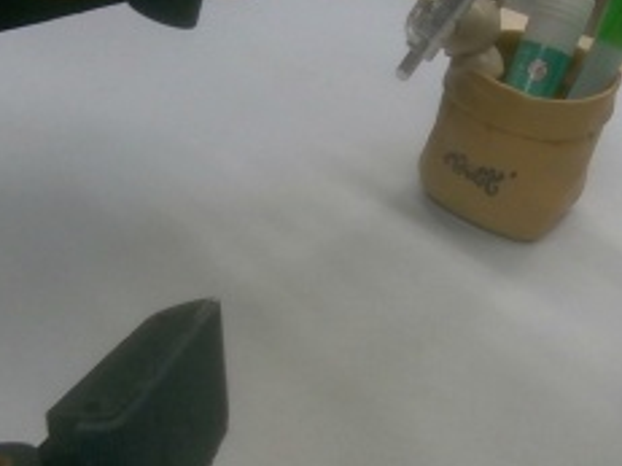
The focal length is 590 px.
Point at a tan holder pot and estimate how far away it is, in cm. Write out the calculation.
Location: (504, 157)
Edges: (438, 118), (584, 164)
Size in pixels = √((584 − 438)² + (164 − 118)²) = 153 px
True size ≈ 7.1 cm
Depth = focal length × true size ÷ size in pixels = 590 × 7.1 ÷ 153 = 27.4 cm
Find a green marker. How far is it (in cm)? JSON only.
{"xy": [604, 57], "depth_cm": 24.9}
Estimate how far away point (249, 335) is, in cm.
24.5
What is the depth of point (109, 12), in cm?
47.7
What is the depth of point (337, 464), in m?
0.205
